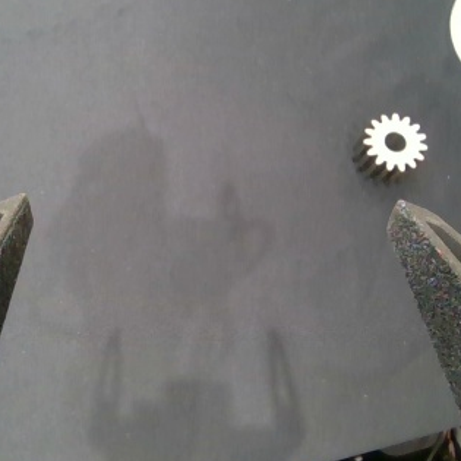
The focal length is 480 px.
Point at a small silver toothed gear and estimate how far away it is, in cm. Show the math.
Position in the image: (387, 152)
Edge pixels: (371, 176), (410, 121)
Size in the image = √((410 - 371)² + (176 - 121)²) = 67 px
True size ≈ 4.4 cm
Distance from the camera = focal length × true size / size in the image = 480 × 4.4 / 67 = 31.5 cm
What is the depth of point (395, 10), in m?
0.376
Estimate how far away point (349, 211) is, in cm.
33.3
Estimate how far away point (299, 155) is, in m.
0.345
